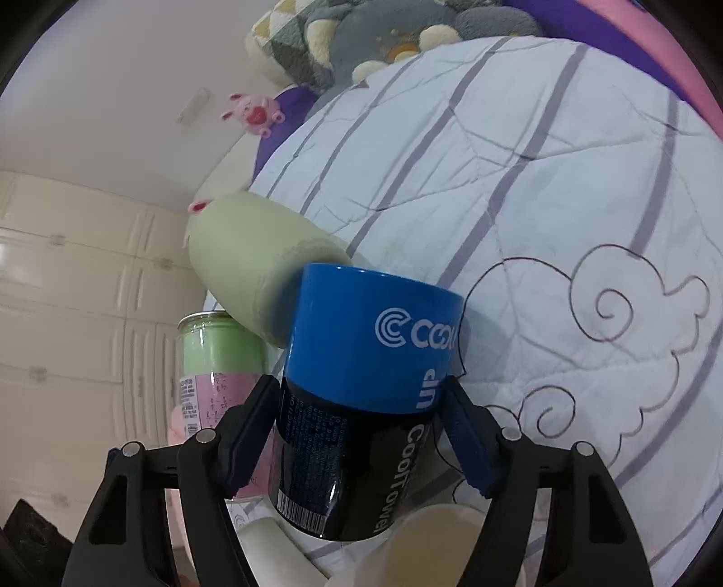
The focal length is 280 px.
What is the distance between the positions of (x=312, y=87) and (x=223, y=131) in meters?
0.677

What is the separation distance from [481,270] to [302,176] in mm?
164

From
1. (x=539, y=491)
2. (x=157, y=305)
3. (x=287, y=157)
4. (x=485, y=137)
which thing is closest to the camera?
(x=539, y=491)

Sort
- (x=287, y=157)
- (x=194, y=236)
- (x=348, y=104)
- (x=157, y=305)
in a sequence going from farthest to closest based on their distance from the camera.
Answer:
(x=157, y=305), (x=287, y=157), (x=348, y=104), (x=194, y=236)

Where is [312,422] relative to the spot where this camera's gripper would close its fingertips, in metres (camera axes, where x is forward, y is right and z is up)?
(-0.047, -0.015, 0.000)

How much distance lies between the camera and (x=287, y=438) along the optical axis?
89mm

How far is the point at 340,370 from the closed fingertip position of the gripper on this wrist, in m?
0.053

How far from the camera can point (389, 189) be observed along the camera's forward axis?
5.84 inches

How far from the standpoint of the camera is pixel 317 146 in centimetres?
20.2

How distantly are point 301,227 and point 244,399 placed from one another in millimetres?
118

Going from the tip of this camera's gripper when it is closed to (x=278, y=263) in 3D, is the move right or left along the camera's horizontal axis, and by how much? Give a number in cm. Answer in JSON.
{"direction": "left", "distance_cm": 3.4}

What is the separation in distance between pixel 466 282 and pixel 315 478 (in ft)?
0.324

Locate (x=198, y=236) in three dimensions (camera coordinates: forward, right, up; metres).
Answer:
(0.146, -0.096, 0.044)

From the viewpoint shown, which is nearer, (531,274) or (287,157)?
(531,274)

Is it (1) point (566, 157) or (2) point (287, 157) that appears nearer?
(1) point (566, 157)

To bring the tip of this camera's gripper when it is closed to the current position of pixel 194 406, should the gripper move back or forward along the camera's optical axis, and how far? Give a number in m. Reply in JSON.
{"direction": "forward", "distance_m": 0.021}

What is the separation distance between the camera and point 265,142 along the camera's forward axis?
1.979ft

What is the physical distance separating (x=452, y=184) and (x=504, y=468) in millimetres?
125

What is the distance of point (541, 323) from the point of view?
3.59 inches

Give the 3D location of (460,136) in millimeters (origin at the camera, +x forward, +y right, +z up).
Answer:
(122, 57, 94)

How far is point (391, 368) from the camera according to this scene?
3.12 inches

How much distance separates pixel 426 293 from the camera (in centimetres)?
8.0

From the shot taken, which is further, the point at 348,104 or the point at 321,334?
the point at 348,104

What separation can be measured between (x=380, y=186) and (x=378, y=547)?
0.214 metres

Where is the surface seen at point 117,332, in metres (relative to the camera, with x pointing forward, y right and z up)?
(1.207, -1.426, -0.139)

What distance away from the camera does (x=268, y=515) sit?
179 millimetres

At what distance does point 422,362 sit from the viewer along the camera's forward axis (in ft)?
0.272
